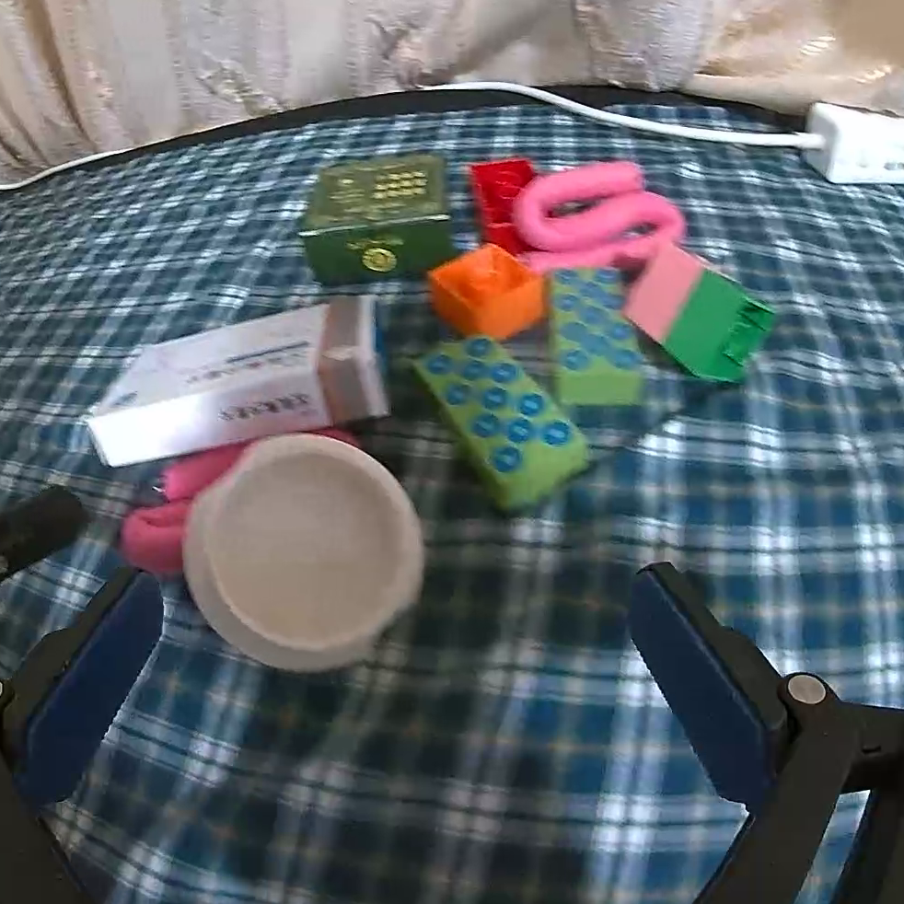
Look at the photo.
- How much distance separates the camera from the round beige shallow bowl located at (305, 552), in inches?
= 5.5
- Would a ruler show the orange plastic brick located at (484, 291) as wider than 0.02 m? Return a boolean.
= True
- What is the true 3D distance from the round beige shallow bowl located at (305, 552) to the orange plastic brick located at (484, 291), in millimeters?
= 117
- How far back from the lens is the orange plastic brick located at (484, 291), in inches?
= 8.1
